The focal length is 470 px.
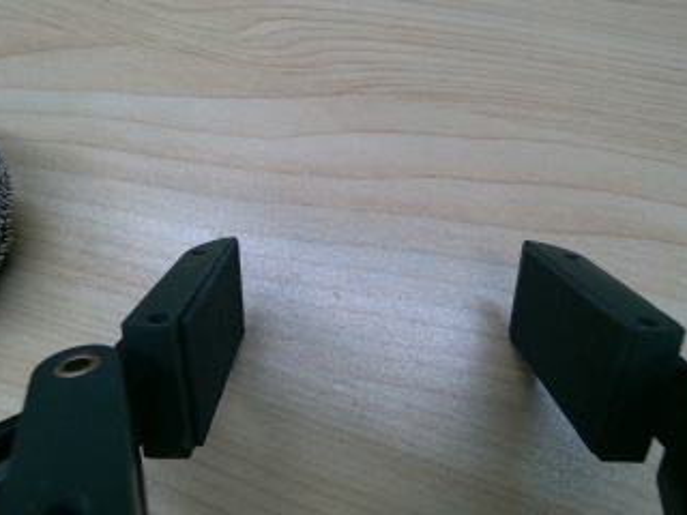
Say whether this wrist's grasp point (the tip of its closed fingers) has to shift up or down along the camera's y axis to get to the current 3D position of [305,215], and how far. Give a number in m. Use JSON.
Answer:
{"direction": "up", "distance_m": 0.018}

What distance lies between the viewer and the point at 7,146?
0.133 m

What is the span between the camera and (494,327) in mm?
111

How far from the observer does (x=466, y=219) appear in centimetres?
12.5

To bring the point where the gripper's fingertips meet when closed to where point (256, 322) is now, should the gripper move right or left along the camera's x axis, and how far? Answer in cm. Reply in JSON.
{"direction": "left", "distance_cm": 2.9}

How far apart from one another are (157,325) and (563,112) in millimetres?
135

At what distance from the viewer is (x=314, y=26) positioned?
16.1 centimetres

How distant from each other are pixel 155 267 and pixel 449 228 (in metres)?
0.076

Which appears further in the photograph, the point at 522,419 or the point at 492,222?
the point at 492,222

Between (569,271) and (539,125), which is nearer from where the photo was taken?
(569,271)

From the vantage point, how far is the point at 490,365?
0.349 ft

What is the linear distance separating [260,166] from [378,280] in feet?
0.156

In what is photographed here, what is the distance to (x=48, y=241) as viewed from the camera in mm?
119

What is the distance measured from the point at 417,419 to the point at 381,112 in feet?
0.295

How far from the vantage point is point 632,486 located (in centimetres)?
9.4

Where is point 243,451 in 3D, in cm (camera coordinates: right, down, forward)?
(-2.1, 4.0, 9.7)

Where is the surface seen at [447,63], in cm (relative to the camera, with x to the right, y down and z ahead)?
(3.4, -6.4, 15.4)

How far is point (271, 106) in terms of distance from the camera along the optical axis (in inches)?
5.62

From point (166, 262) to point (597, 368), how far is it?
96 millimetres

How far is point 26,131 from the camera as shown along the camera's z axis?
0.136 metres

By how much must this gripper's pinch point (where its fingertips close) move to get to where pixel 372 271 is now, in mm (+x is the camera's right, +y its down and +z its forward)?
(-1, -3, 5)

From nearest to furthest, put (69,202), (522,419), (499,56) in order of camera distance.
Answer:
(522,419)
(69,202)
(499,56)

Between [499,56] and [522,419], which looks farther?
[499,56]

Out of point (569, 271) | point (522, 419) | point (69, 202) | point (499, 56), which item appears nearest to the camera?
point (569, 271)

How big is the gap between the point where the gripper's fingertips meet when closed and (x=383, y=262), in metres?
0.008

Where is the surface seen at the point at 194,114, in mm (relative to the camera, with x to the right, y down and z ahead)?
(-45, -43, 141)

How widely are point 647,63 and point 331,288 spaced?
0.442 ft
